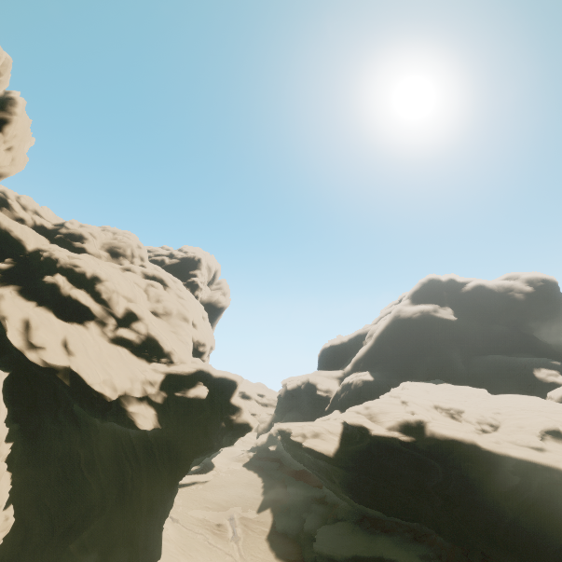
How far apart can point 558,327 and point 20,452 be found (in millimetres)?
90696

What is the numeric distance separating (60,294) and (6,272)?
22.3 ft

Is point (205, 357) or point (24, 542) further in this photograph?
point (205, 357)

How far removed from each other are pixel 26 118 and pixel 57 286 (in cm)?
1473

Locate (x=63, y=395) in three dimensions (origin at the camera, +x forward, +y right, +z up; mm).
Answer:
(22647, -16608, -8819)

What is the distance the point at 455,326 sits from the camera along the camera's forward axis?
65472 mm

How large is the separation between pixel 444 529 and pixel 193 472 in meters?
44.1

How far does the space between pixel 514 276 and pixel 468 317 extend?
69.0 feet

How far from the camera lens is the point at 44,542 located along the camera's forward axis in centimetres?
1690

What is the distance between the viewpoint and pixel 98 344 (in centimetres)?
2653

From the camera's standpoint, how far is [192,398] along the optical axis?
26314 millimetres

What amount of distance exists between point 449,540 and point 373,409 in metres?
12.9

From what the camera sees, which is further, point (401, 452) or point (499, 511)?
point (401, 452)

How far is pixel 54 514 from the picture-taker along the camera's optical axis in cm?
1782

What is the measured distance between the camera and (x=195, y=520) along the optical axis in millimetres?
43355

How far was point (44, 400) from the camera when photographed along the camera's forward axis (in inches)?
843

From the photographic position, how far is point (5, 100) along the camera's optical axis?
23546 mm

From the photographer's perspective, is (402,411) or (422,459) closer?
(422,459)

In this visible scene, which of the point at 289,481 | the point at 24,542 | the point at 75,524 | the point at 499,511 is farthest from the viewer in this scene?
the point at 289,481

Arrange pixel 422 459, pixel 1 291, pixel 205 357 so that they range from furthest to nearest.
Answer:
pixel 205 357 > pixel 422 459 > pixel 1 291

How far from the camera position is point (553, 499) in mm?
23204

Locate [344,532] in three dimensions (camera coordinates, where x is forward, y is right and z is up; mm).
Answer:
(35370, 7666, -30502)

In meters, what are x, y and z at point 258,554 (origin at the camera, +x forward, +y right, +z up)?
(38.54, -2.95, -36.10)
